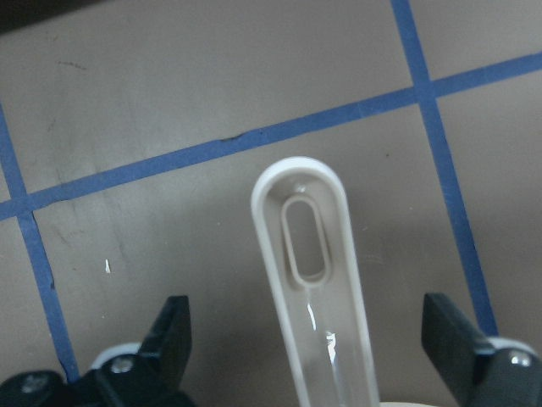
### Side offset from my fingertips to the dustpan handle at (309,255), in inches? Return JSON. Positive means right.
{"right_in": 0.2}

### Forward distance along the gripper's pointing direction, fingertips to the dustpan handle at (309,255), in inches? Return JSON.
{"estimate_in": 2.6}

